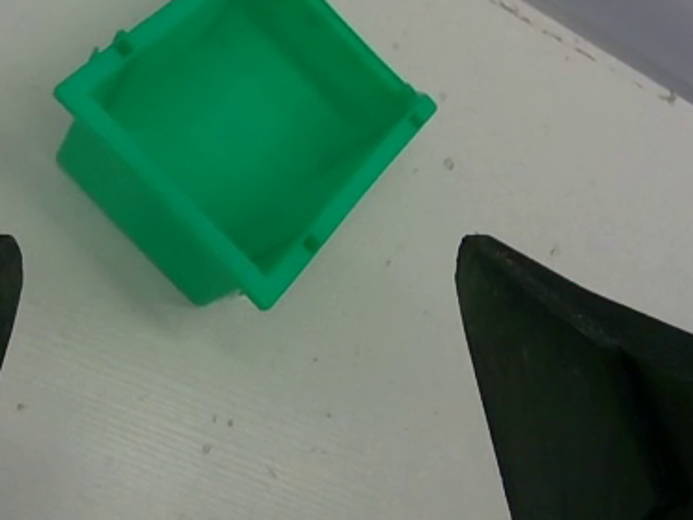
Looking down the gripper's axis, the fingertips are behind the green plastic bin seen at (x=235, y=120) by 20.7 centimetres.
